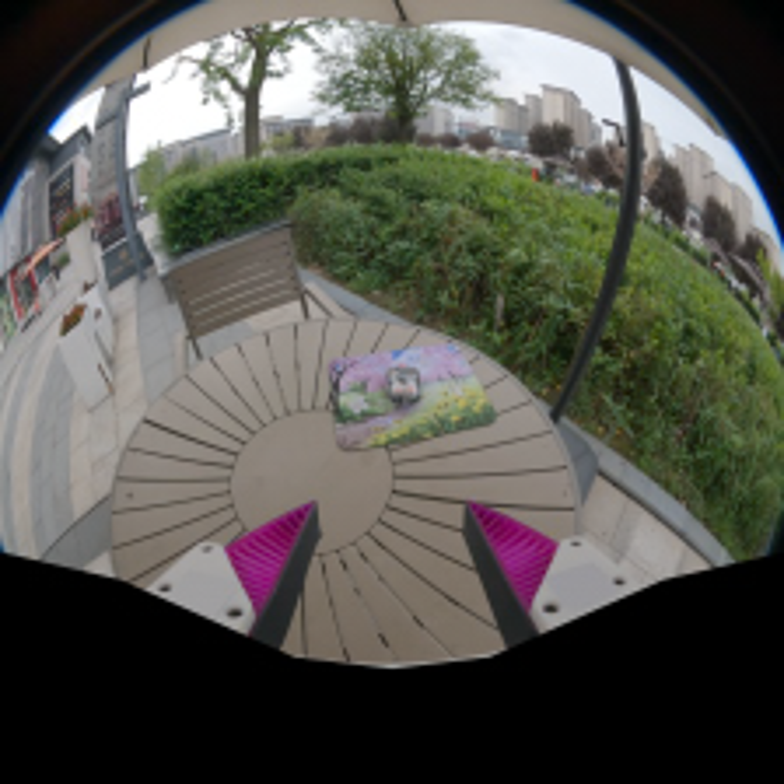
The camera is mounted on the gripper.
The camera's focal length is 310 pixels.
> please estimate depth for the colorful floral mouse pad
20.9 in
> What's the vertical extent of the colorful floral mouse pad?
0.9 in
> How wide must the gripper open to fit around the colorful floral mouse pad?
10.3 in
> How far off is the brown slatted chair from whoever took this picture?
39.6 in
